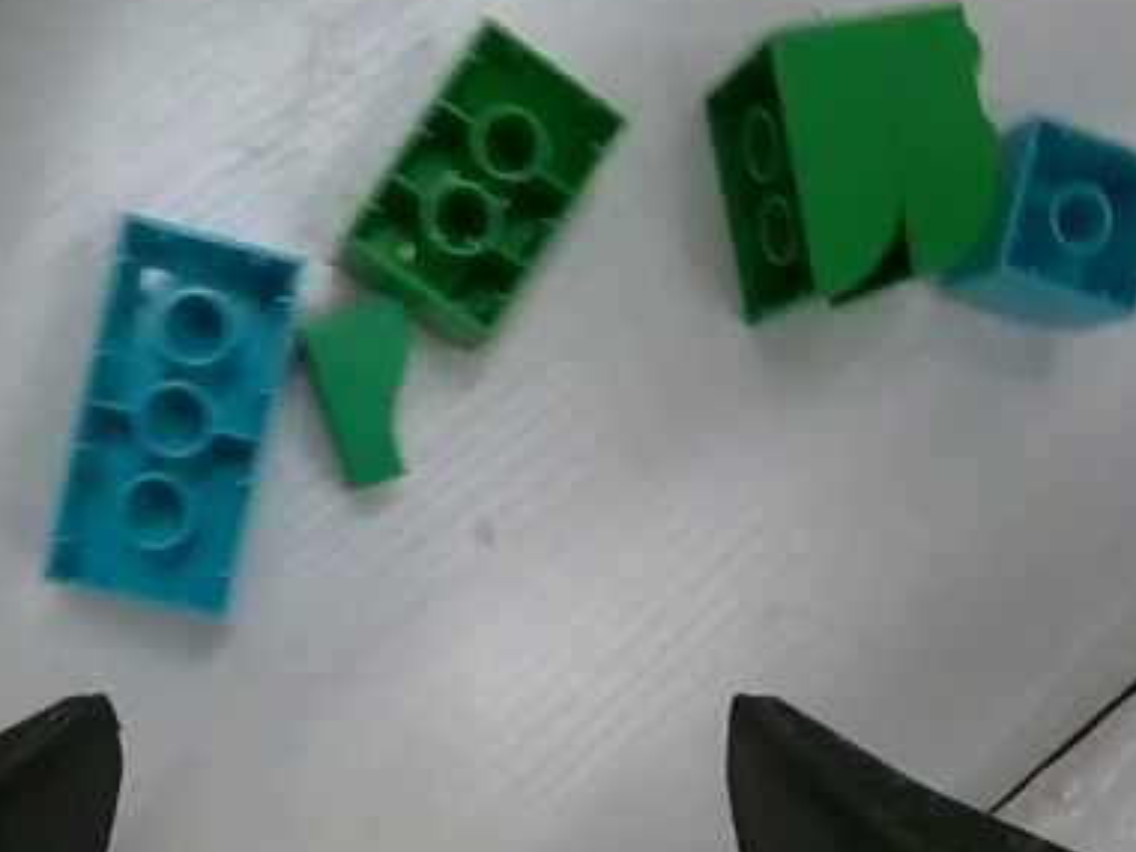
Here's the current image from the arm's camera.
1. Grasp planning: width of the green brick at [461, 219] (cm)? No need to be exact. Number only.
3
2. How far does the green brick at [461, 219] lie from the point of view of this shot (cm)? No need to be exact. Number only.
21
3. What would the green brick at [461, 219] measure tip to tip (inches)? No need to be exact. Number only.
2
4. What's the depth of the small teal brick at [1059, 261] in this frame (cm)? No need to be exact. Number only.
23
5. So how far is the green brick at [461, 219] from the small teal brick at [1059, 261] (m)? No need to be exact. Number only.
0.12
